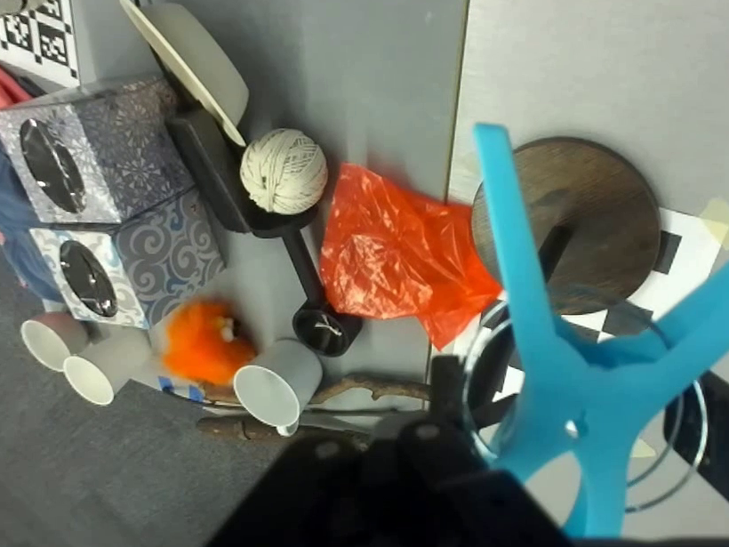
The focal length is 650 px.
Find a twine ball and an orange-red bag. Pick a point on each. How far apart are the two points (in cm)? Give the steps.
Twine ball: at (284, 172), depth ≈ 60.5 cm
Orange-red bag: at (402, 267), depth ≈ 66.0 cm
Offset across the image ≈ 13.6 cm
Depth offset = 66.0 - 60.5 = 5.5 cm
Distance = √(offset across the image² + depth offset²) = √(13.6² + 5.5²) = 14.7 cm
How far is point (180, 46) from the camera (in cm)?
54.0
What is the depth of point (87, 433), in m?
2.82
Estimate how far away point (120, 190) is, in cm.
61.8
